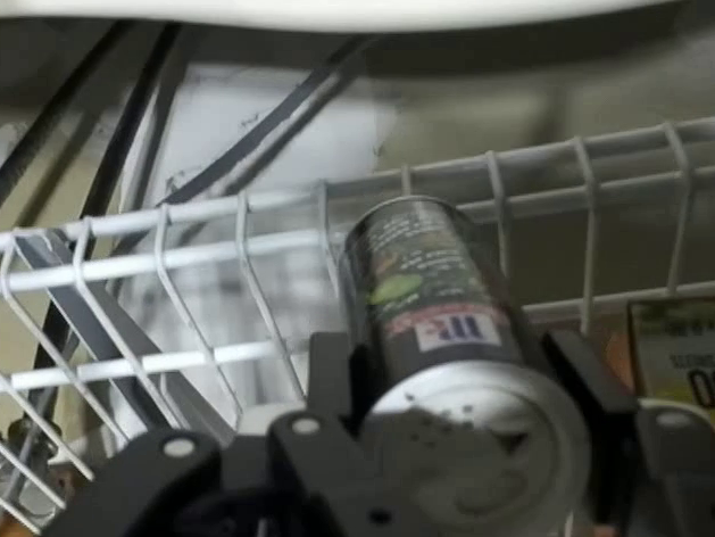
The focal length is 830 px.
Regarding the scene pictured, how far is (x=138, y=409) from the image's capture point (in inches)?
12.69

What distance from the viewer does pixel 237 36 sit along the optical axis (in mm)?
843

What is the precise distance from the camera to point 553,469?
0.145 meters

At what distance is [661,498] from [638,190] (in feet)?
0.466

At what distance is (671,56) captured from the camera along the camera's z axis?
751 mm

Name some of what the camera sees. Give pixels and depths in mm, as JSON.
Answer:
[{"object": "dark spice jar", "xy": [435, 306], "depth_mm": 157}]

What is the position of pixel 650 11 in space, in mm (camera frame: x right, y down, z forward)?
(264, -232, 782)

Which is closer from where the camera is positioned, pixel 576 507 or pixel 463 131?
pixel 576 507

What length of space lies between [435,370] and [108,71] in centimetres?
74.3

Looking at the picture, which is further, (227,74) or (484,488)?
(227,74)

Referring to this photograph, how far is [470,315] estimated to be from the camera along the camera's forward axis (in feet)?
0.503

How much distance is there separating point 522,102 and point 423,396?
0.642 metres

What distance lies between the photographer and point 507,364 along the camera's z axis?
14.0cm

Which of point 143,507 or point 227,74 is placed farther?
point 227,74

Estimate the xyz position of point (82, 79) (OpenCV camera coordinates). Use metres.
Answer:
(-0.245, -0.168, 0.728)

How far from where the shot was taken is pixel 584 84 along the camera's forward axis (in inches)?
29.37

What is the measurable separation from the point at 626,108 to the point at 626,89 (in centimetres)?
2.2

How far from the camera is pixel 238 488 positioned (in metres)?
0.117
